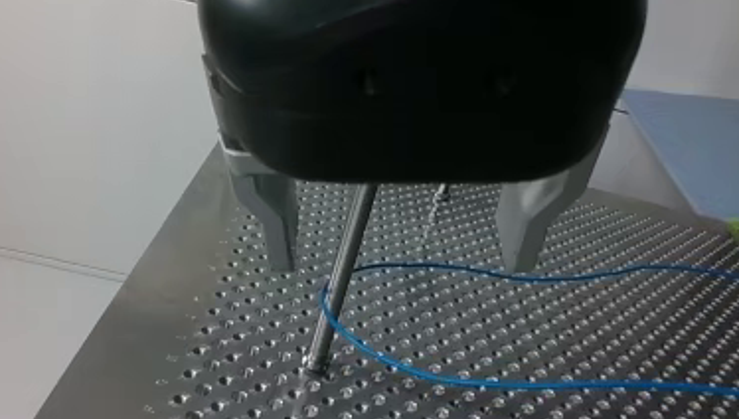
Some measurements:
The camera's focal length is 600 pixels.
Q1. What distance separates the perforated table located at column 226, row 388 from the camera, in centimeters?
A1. ~33.3 cm

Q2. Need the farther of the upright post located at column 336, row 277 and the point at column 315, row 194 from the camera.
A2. The point at column 315, row 194

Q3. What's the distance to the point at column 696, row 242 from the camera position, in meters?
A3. ~0.756 m

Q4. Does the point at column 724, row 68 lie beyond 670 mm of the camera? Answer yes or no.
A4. Yes

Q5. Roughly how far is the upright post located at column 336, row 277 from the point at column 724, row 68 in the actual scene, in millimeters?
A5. ~1429 mm

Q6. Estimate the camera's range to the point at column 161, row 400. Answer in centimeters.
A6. ~31.3 cm

